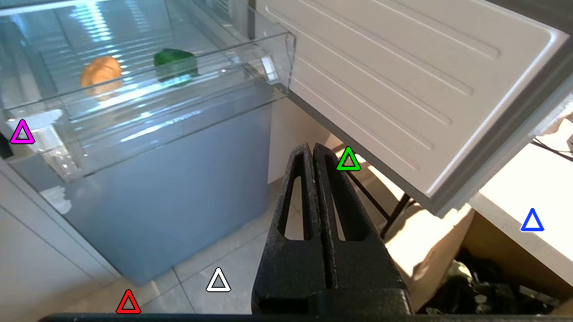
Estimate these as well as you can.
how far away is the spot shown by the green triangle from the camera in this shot Roughly 163.2 centimetres from the viewpoint.
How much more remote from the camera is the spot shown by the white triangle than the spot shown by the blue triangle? Close to 72.6 centimetres.
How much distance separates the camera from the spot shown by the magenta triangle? That's 38.1 centimetres.
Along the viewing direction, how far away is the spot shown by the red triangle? Roughly 114.6 centimetres from the viewpoint.
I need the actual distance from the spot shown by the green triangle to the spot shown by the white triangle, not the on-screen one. Roughly 91.8 centimetres in a straight line.
